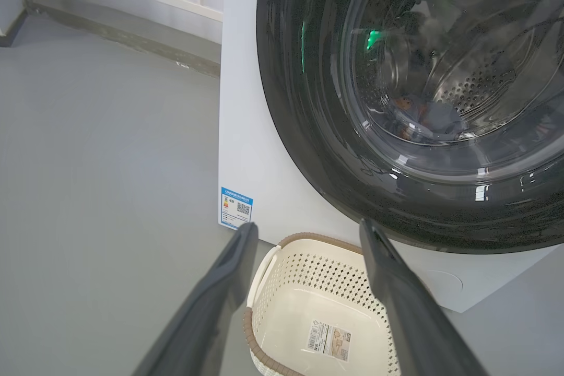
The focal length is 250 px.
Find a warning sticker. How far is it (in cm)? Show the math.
Pixel: (329, 340)
Edges: (309, 333), (349, 346)
Size in pixels = √((349 − 309)² + (346 − 333)²) = 42 px
Real size ≈ 7.5 cm
Depth = focal length × real size ÷ size in pixels = 250 × 7.5 ÷ 42 = 44.6 cm
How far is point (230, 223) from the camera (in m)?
0.548
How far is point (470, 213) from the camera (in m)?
0.340
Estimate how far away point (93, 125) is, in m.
0.710
